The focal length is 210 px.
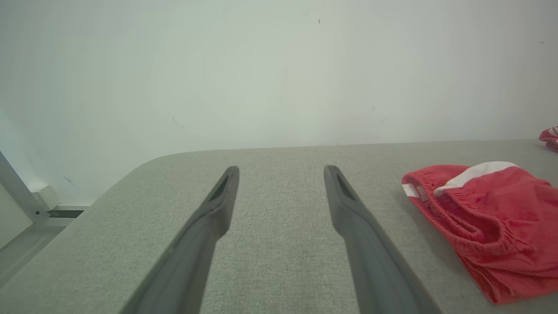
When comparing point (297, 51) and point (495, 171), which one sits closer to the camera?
point (495, 171)

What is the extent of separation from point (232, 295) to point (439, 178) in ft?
0.876

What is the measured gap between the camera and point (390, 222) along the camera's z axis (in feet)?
0.820

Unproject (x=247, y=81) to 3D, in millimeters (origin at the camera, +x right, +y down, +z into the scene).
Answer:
(-84, -227, 560)

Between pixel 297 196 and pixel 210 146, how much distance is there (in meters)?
0.436

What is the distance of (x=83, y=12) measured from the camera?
1.641ft

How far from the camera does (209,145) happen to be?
65.3 cm

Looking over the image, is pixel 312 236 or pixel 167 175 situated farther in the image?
pixel 167 175

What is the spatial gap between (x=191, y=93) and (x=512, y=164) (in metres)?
0.665

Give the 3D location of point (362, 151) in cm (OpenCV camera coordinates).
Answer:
(16.3, -3.2, 41.9)

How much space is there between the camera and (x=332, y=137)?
624mm

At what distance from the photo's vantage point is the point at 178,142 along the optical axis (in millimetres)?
655

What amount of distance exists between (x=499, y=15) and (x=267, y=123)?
62.3 cm

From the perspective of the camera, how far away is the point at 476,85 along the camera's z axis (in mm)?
539

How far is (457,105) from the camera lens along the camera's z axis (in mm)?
566

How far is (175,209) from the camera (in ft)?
0.998
